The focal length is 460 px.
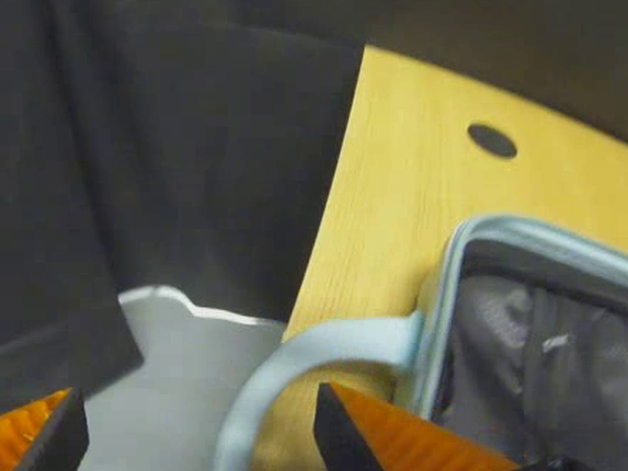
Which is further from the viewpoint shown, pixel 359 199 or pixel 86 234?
pixel 86 234

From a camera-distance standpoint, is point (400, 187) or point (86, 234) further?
point (86, 234)

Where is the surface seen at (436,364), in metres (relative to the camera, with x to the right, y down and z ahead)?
(0.051, 0.058, 0.172)

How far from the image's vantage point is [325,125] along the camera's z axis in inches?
22.63

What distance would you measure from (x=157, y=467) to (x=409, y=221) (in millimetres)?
789

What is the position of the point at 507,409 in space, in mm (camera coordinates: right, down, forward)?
(98, 93, 192)

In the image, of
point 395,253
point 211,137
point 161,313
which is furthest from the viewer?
point 161,313

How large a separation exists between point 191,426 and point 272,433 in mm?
776

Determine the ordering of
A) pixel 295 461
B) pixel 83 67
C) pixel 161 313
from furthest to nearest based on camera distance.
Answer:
pixel 161 313, pixel 83 67, pixel 295 461

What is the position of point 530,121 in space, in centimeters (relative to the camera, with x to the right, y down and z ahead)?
(25.7, -13.9, 47.1)

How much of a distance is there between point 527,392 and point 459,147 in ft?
0.891

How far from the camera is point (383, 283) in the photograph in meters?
0.284

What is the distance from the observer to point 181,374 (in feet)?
2.978

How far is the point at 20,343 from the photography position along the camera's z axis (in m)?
0.623

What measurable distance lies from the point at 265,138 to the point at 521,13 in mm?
385

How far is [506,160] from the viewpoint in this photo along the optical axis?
407mm

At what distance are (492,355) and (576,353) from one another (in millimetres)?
58

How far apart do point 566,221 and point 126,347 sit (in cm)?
81.3

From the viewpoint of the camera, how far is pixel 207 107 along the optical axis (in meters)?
0.571

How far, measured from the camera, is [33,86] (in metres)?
0.417

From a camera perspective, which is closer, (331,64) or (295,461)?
(295,461)

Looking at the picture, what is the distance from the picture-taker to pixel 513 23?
420 mm

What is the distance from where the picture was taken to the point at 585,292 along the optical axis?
0.240m
